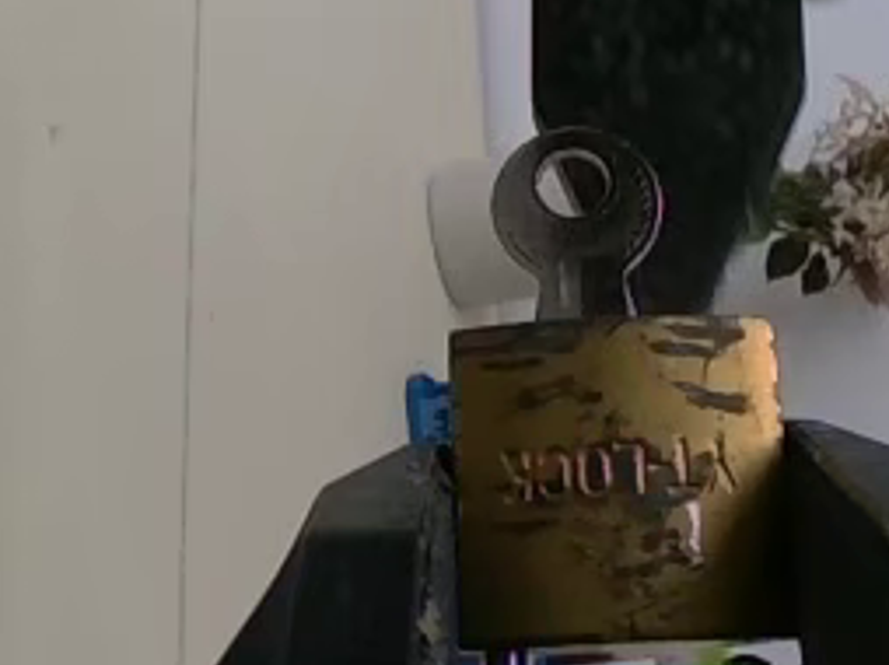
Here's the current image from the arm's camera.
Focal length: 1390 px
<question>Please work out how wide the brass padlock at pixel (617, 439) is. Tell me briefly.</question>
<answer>The real width of the brass padlock at pixel (617, 439) is roughly 0.9 inches.</answer>
